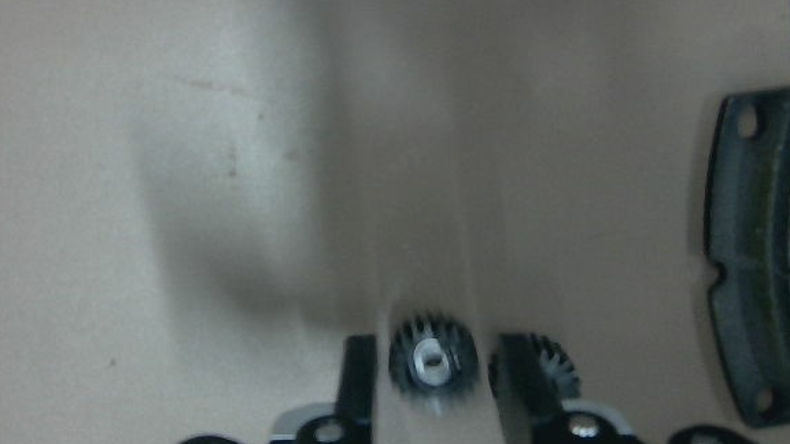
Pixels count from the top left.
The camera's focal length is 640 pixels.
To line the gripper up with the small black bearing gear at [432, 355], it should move 1 millimeter left and 4 millimeters up.
